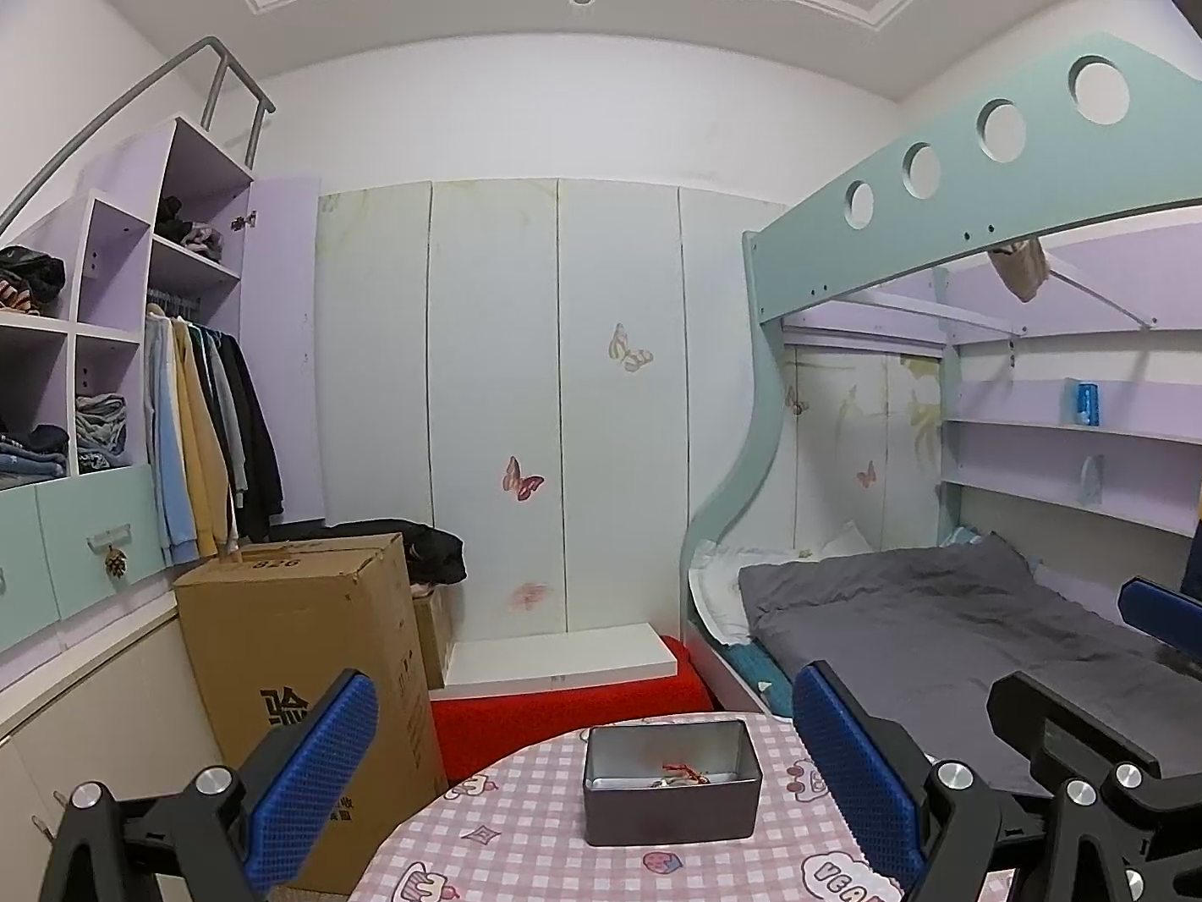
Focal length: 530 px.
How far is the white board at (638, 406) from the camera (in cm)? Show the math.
True size ≈ 37.7 cm
Endpoints: (561, 408), (685, 405)
Apparent size = √((685 - 561)² + (408 - 405)²) = 124 px
Depth = focal length × true size / apparent size = 530 × 37.7 / 124 = 161.1 cm
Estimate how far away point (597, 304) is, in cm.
146.7
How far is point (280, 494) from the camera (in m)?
1.285
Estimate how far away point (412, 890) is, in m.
0.314
